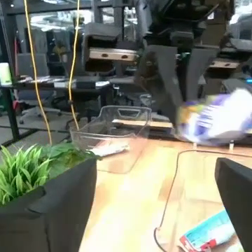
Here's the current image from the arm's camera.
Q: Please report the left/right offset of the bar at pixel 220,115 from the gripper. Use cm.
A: That's 3.8cm right.
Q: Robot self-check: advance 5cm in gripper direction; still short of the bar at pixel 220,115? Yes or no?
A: No
